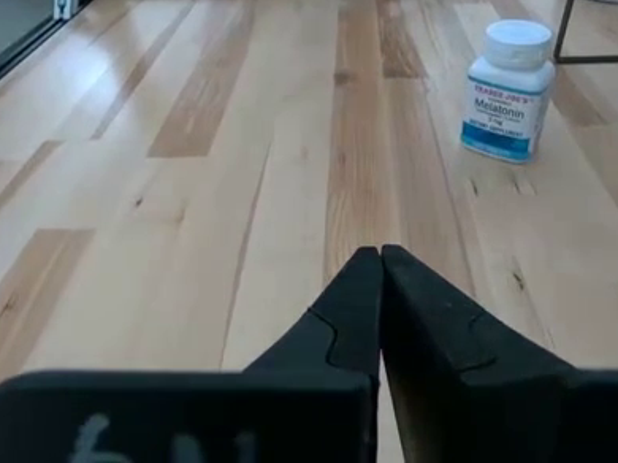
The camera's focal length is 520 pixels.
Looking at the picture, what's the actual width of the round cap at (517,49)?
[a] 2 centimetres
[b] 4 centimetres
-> b
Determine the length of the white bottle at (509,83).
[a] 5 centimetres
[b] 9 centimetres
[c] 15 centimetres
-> b
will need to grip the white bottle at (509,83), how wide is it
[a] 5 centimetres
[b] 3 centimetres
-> a
